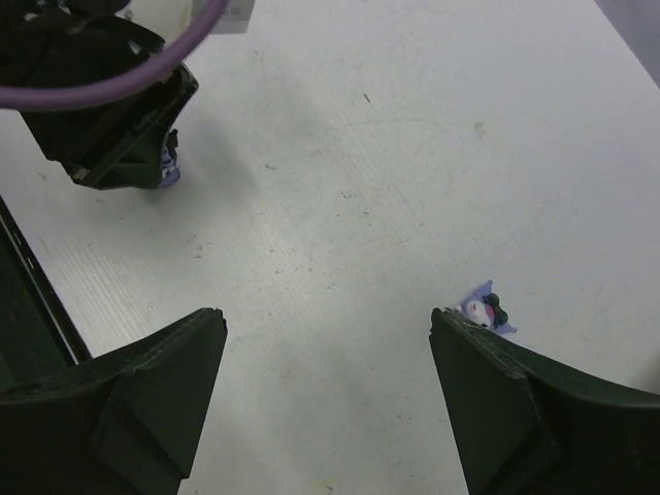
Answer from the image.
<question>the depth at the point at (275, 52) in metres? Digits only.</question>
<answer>0.421</answer>
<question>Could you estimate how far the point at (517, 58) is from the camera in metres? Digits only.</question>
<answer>0.476</answer>
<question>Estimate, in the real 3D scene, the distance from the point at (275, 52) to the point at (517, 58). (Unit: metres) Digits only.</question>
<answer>0.285</answer>
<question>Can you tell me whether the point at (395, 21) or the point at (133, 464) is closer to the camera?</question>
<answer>point at (133, 464)</answer>
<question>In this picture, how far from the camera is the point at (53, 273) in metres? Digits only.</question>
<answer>0.339</answer>
